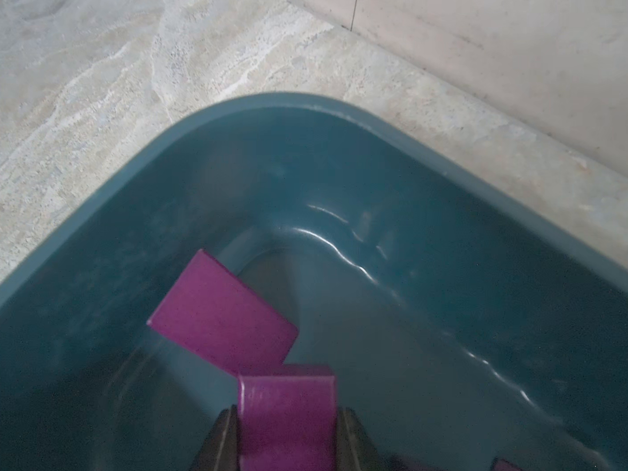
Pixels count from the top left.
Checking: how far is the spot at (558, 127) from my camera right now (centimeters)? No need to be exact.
About 18 cm

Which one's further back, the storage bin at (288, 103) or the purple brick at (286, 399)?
The storage bin

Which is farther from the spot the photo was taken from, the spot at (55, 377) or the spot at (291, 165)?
The spot at (291, 165)

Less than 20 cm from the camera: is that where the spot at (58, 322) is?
Yes

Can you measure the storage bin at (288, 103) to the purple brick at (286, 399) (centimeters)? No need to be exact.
About 9 cm

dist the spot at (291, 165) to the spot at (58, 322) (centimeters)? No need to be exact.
About 10 cm

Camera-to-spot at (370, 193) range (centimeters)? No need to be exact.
About 13 cm

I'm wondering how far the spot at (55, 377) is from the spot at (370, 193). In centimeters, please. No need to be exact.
About 13 cm

